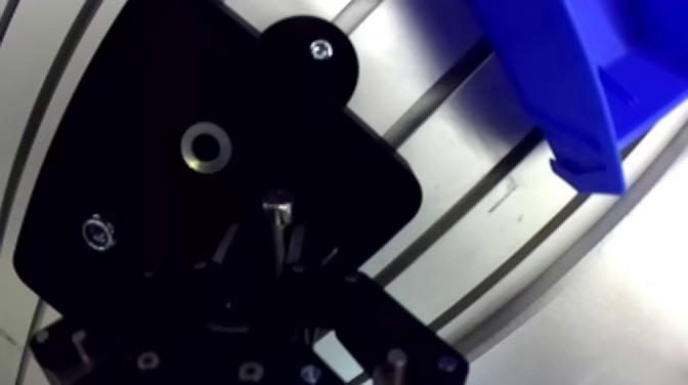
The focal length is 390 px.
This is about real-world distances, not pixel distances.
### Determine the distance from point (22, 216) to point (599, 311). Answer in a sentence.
I'd say 374 mm.

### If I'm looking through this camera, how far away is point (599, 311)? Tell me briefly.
Approximately 212 mm.

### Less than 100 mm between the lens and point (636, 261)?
nope

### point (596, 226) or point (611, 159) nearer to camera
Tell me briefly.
Point (611, 159), by the look of it.

